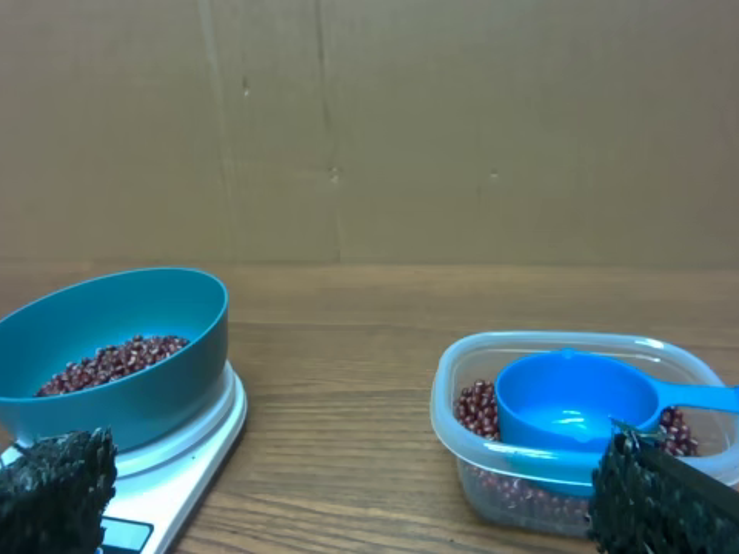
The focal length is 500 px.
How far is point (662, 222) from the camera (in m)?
0.553
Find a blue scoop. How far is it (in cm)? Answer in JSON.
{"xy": [568, 390], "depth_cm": 31.7}
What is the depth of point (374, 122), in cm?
57.6
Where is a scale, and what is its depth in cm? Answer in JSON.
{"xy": [168, 468], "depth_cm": 31.8}
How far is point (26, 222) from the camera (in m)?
0.740
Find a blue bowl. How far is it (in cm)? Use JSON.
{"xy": [165, 300], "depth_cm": 41.4}
